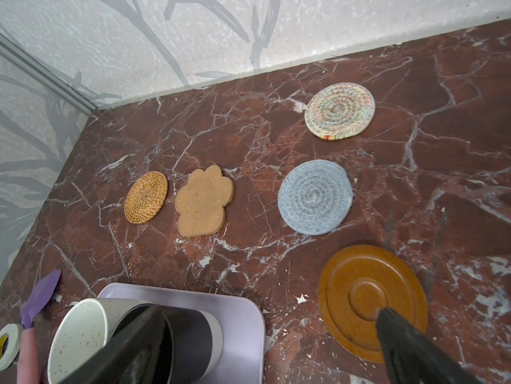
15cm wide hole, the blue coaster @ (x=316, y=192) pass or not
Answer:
Yes.
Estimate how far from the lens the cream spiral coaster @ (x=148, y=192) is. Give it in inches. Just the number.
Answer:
17.2
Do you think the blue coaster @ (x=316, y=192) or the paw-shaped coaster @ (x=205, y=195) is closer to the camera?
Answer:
blue coaster
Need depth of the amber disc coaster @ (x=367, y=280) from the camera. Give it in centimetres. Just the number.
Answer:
24.9
